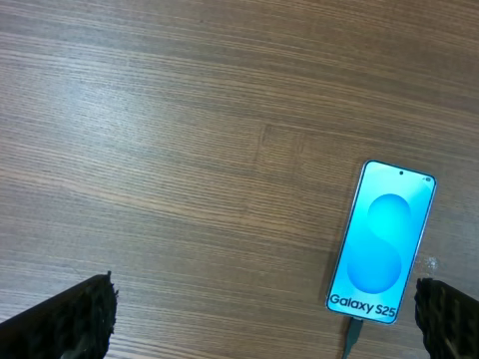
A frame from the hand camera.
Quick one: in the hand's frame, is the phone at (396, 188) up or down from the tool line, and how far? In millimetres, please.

Down 65 millimetres.

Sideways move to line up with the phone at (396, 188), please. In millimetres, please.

Right 115 millimetres.

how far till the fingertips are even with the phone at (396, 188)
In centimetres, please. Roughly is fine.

19 centimetres.

